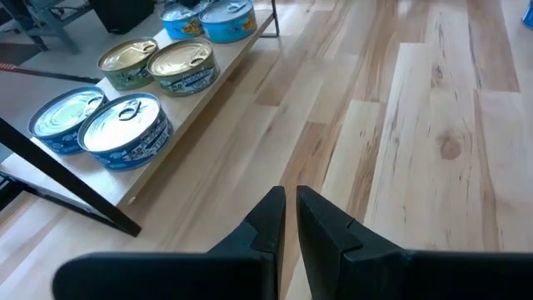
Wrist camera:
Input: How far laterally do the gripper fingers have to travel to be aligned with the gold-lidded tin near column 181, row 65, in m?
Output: 0.116 m to the left, more or less.
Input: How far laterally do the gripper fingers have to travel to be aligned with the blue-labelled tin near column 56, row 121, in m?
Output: 0.246 m to the left, more or less.
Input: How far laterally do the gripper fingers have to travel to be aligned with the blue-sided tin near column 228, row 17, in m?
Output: 0.069 m to the left, more or less.
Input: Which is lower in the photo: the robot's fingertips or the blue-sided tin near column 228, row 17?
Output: The robot's fingertips are lower in the photo.
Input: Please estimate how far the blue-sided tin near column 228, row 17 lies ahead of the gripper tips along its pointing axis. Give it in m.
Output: Roughly 0.341 m ahead of the tips.
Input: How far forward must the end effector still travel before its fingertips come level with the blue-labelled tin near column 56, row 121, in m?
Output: The blue-labelled tin near column 56, row 121 is 0.194 m ahead.
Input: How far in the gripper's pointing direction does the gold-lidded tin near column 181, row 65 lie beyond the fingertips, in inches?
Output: 9.7 in ahead.
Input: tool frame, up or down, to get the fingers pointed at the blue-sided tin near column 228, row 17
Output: Go up.
